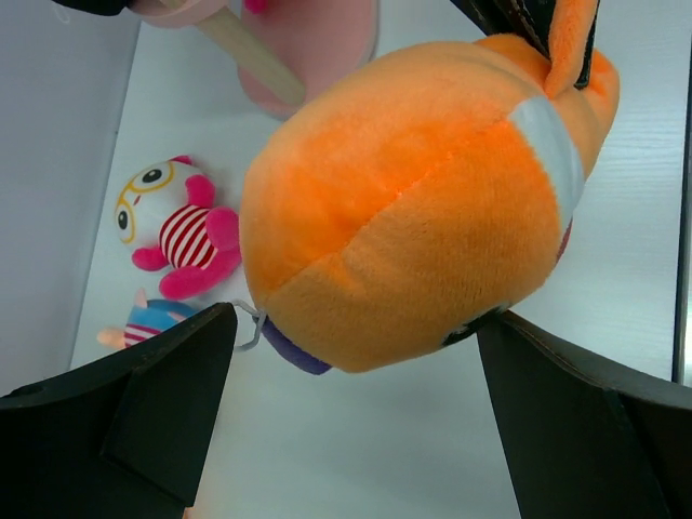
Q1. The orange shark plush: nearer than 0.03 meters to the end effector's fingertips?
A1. no

